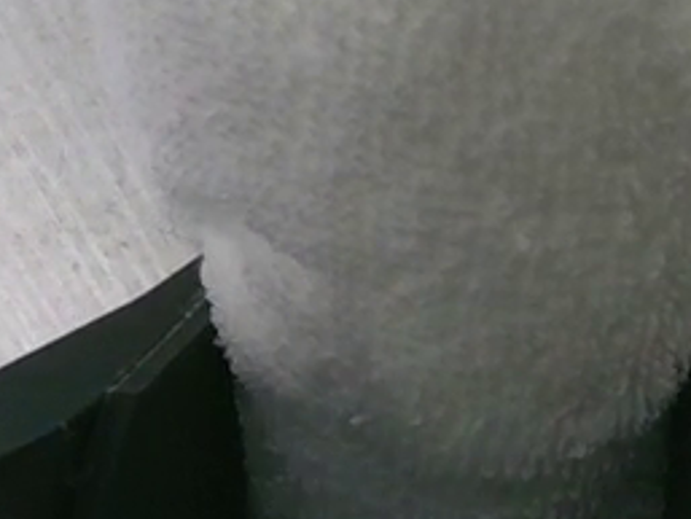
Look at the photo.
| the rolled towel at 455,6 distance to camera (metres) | 0.082 |
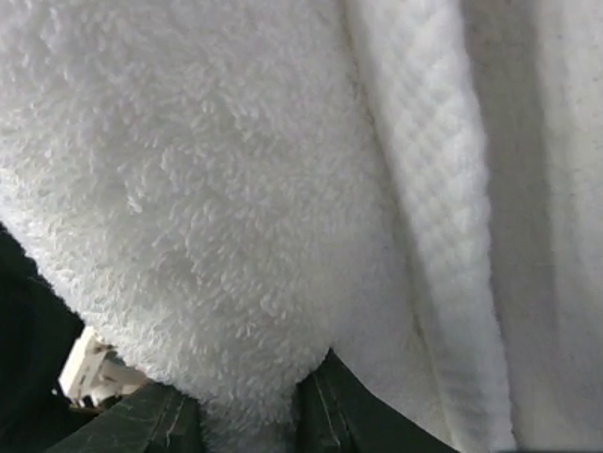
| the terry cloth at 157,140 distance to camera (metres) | 0.089 |
